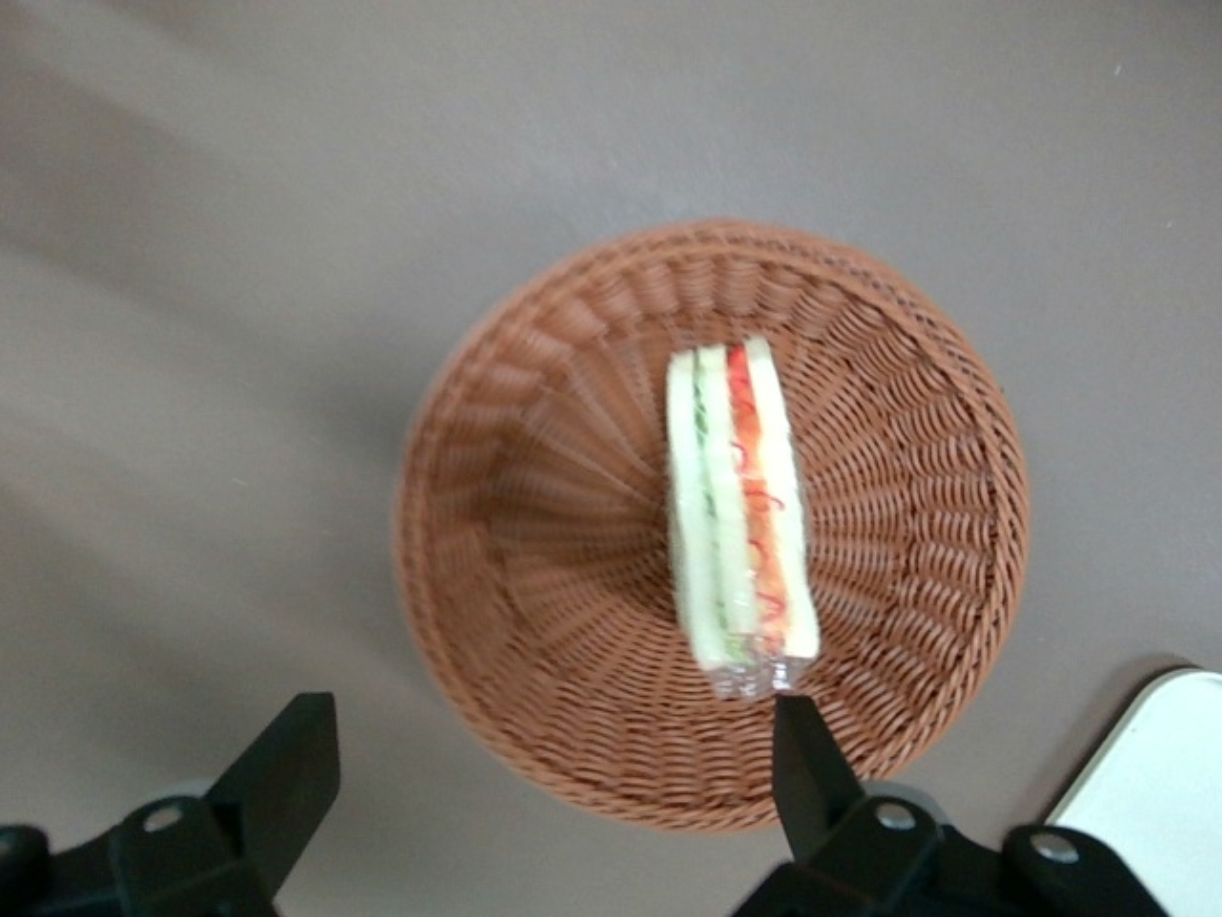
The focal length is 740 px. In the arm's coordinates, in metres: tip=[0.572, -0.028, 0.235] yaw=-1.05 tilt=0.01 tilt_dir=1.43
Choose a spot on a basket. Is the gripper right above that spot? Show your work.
Basket: at (573, 516)
Spot straight below the gripper: (594, 500)
Offset right in the picture: about -0.010 m
Offset up in the picture: about -0.008 m
Picture right, in the arm's axes = (cos(yaw), sin(yaw)) = (cos(-1.05), sin(-1.05)) = (0.498, -0.867)
Picture up, in the arm's axes = (-sin(yaw), cos(yaw)) = (0.867, 0.498)
Move = offset right * picture right + offset up * picture up = -0.010 * (0.498, -0.867) + (-0.008) * (0.867, 0.498) = (-0.012, 0.005) m
Goal = tip + move = (0.572, -0.028) + (-0.012, 0.005) = (0.560, -0.023) m
Distance to move = sqrt((-0.012)^2 + 0.005^2) = 0.013 m
Lined up (within 0.02 m)? 0.013 < 0.02, so yes
